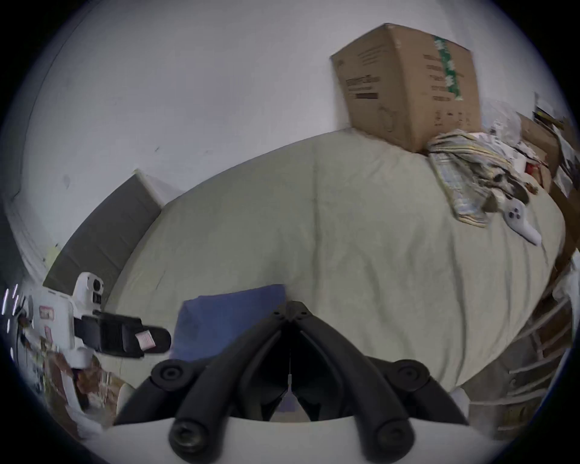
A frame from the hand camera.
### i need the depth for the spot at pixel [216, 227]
51.3 centimetres

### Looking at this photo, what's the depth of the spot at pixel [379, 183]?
40.6 centimetres

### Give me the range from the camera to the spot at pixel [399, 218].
30.3 centimetres

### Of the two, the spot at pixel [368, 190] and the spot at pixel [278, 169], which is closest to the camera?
the spot at pixel [368, 190]

